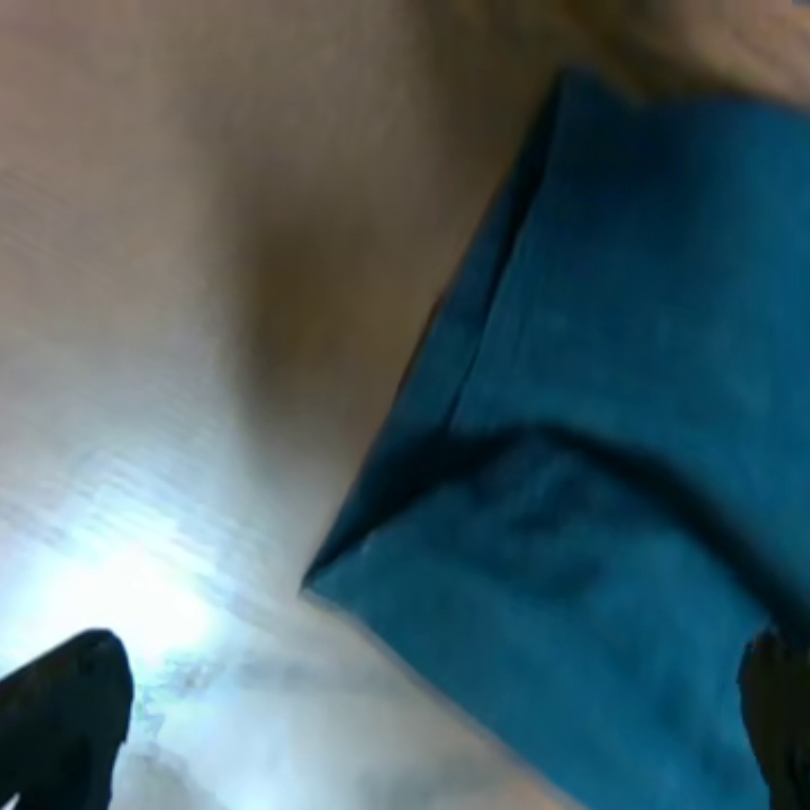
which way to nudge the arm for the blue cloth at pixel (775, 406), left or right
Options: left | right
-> right
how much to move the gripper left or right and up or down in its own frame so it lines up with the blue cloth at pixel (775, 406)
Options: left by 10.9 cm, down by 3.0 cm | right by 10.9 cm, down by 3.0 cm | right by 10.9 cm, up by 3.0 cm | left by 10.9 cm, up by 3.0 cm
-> right by 10.9 cm, down by 3.0 cm
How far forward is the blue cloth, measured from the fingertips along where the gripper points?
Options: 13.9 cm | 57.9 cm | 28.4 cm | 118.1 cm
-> 13.9 cm
